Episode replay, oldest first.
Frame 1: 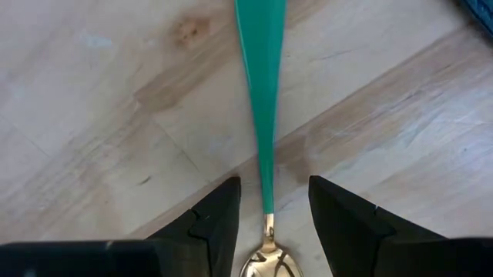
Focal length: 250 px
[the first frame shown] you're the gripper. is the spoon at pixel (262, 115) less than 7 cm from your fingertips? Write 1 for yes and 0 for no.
1
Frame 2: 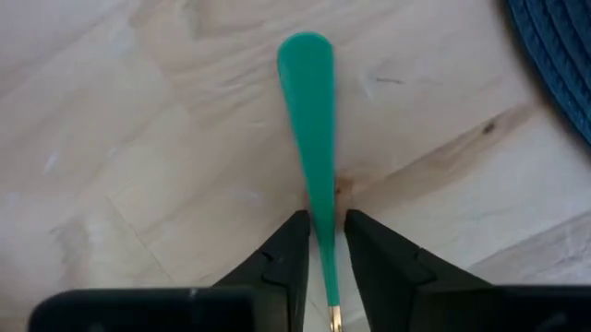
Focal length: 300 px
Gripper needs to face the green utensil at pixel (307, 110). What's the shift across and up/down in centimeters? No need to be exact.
Shift 1 cm left and 4 cm up.
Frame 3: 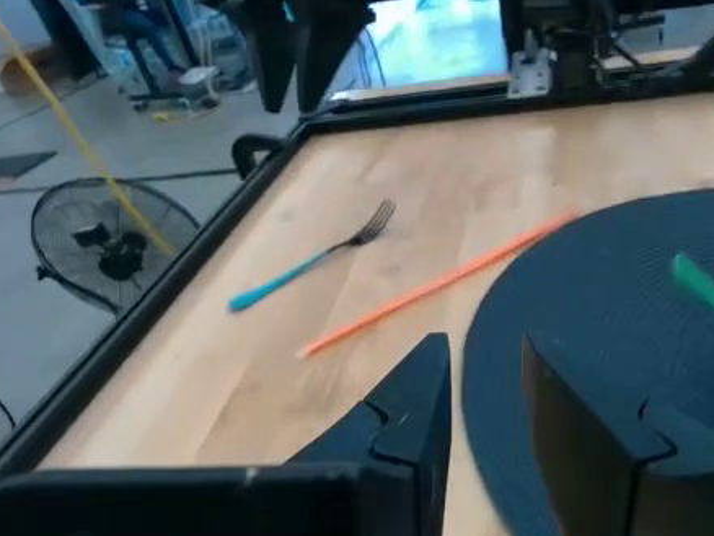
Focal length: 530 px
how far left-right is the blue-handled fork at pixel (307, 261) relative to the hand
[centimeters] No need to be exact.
I'd say 13 cm left.
